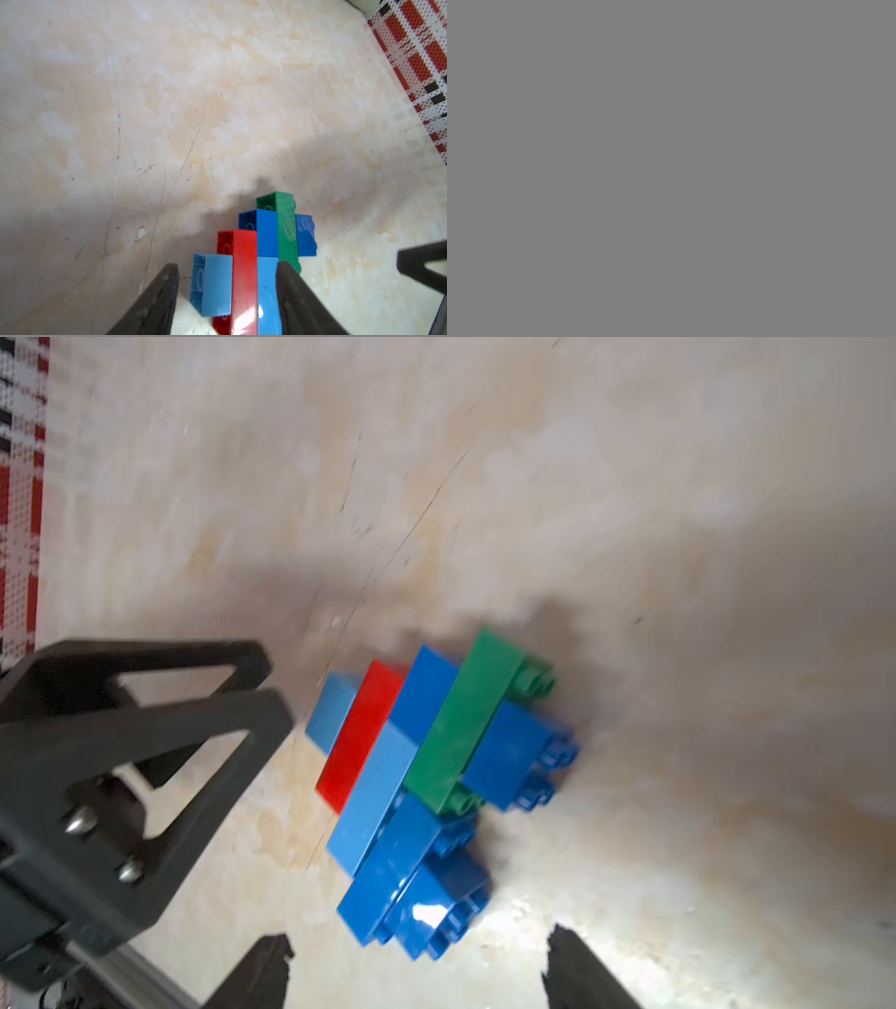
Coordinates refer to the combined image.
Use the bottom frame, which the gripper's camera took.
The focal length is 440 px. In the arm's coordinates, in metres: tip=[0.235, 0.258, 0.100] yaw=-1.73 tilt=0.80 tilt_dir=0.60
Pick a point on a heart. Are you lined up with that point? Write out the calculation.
Heart: pixel (425, 782)
Where the gripper would land if lowered straight down: (550, 877)
Error right in the picture ≈ -0.038 m
Error up in the picture ≈ 0.034 m
Picture right, in the arm's axes = (cos(yaw), sin(yaw)) = (cos(-1.73), sin(-1.73)) = (-0.159, -0.987)
Picture up, in the arm's axes = (-sin(yaw), cos(yaw)) = (0.987, -0.159)
Move = error right × picture right + error up × picture up = -0.038 × (-0.159, -0.987) + 0.034 × (0.987, -0.159) = (0.040, 0.032) m
Goal = tip + move = (0.235, 0.258) + (0.040, 0.032) = (0.275, 0.290) m
Distance to move = √(0.040² + 0.032²) = 0.051 m
Lined up (within 0.02 m)? 0.051 ≥ 0.02, so no
